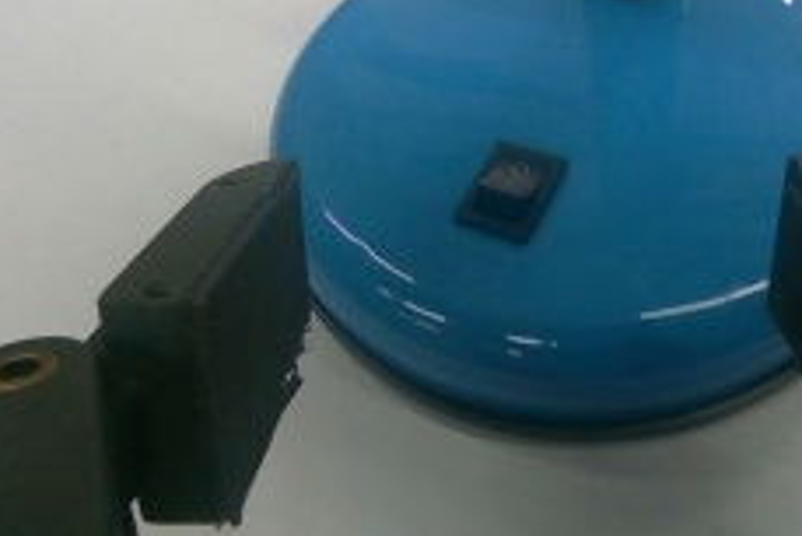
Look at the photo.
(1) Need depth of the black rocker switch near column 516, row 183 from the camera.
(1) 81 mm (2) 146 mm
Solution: 2
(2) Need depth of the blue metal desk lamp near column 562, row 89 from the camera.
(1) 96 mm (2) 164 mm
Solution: 2
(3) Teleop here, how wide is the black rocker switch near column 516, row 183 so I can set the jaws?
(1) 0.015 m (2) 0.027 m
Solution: 1
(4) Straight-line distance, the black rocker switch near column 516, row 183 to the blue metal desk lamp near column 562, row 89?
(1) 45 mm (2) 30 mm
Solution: 2
